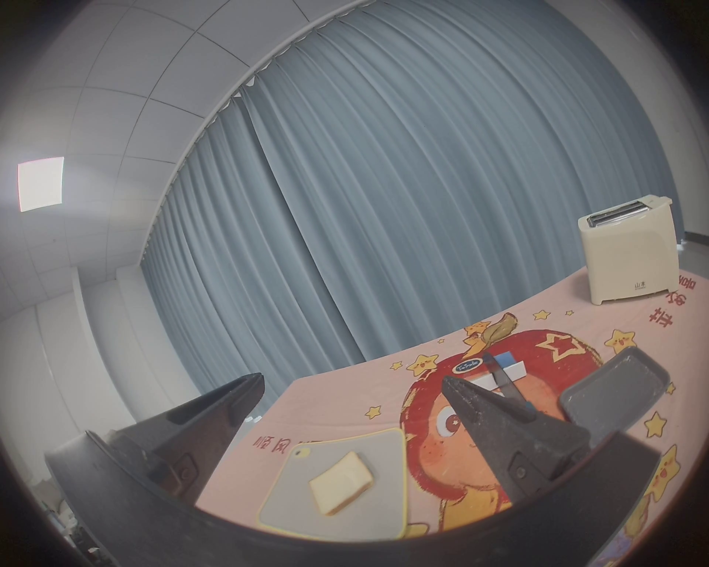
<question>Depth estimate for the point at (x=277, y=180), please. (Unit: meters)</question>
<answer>Somewhere near 1.046 meters.</answer>
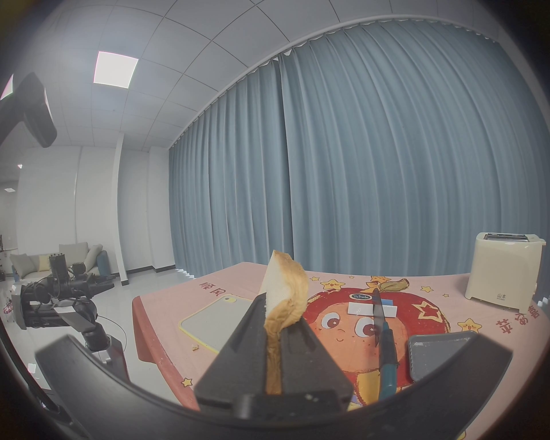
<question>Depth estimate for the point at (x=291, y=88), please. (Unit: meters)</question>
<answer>Somewhere near 1.119 meters.</answer>
